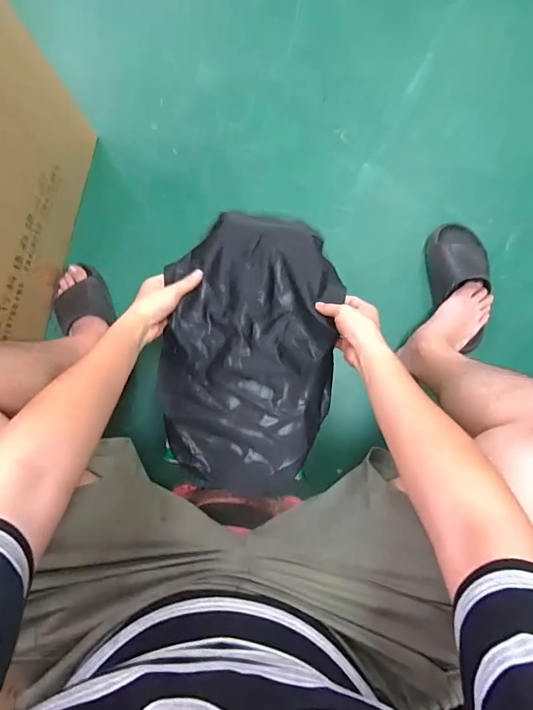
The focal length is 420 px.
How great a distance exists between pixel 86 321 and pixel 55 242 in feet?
0.660

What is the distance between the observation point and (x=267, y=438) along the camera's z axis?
685 millimetres

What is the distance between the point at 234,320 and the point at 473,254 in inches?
23.05

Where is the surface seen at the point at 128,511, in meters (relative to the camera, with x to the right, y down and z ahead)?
(-0.176, 0.199, 0.530)

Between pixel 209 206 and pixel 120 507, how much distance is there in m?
0.695

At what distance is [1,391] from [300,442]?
44.1 centimetres

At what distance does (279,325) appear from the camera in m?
0.681

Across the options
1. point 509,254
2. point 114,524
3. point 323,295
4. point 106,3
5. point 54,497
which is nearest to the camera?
point 54,497

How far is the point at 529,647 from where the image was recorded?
11.02 inches

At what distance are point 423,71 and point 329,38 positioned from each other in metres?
0.247

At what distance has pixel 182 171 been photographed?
956mm

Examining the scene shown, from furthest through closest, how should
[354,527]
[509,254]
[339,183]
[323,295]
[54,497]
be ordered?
[509,254] → [339,183] → [323,295] → [354,527] → [54,497]

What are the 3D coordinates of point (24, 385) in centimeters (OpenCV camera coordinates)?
(-33.5, 4.3, 56.2)

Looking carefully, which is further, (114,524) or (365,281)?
(365,281)

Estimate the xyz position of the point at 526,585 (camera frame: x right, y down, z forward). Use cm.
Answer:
(19.2, 17.0, 32.2)

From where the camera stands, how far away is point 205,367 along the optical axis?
26.95 inches

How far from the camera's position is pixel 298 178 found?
94.7 centimetres

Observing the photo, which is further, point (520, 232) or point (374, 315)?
point (520, 232)

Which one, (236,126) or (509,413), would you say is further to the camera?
(236,126)

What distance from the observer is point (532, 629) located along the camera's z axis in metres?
0.311

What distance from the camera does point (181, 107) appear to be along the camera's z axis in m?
0.985

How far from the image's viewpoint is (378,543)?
503mm

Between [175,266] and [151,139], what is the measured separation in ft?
1.585
